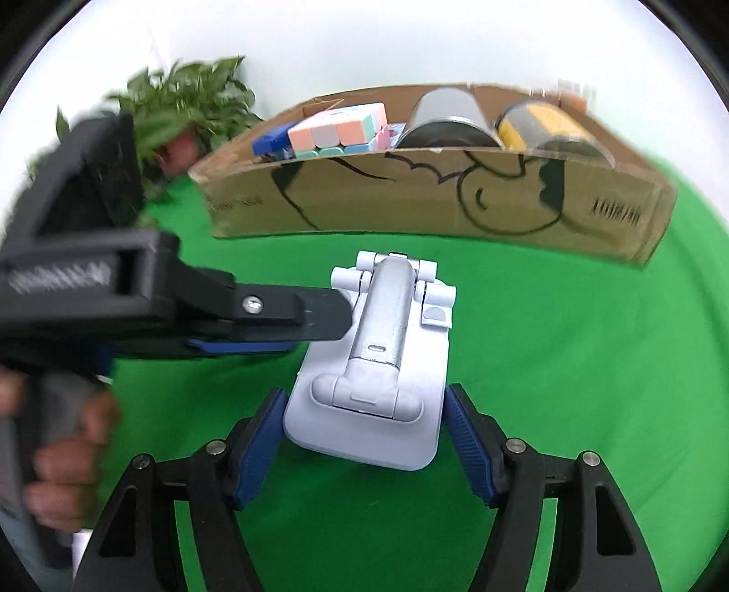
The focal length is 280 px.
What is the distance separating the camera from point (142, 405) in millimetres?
169

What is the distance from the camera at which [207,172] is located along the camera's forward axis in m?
0.268

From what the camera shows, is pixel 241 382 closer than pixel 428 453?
No

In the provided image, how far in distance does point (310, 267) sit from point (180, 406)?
0.144 metres

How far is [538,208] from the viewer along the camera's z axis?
0.161 meters

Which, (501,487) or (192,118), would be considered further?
(192,118)

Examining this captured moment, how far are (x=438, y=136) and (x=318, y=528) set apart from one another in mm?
238

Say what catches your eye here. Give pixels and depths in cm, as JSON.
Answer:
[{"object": "pastel cube", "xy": [342, 130], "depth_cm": 17.3}]

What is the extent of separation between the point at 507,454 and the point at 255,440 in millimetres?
78

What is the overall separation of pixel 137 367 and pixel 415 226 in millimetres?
274

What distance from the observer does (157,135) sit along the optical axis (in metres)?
0.371

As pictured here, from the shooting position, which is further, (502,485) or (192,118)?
(192,118)

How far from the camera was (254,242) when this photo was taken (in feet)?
0.847

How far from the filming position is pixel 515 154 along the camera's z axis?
0.453 ft

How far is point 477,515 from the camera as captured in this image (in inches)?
3.65

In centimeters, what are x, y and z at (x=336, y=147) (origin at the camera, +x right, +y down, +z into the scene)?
(-2.1, -12.6, 18.5)

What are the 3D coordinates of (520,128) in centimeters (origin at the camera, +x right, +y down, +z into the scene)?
(12.2, -14.7, 16.1)

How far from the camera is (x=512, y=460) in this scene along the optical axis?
0.066m
